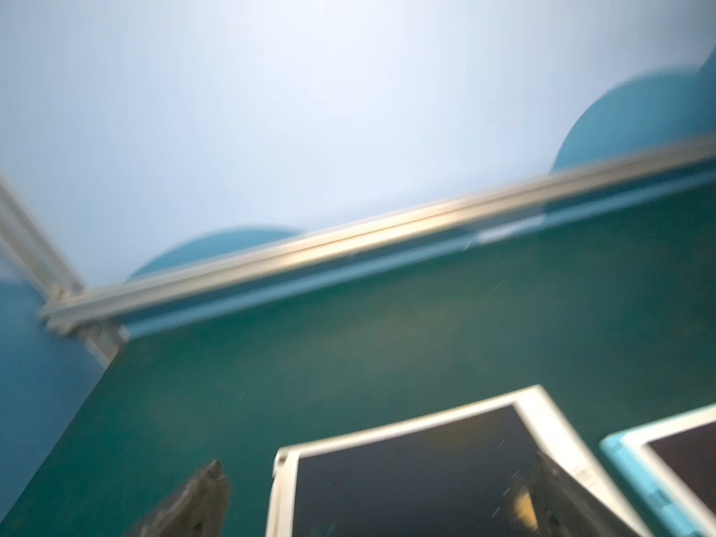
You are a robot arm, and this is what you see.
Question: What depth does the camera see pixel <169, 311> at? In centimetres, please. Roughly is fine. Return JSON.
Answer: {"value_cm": 47}

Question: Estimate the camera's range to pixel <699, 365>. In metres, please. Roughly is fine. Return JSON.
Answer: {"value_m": 0.26}

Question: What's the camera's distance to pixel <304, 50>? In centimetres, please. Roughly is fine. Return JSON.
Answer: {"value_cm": 37}

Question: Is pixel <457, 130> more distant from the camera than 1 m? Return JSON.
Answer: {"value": false}

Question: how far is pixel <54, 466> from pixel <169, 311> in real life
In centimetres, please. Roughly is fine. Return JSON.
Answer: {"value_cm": 21}

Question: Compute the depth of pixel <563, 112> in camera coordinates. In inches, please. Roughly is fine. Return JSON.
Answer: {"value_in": 17}

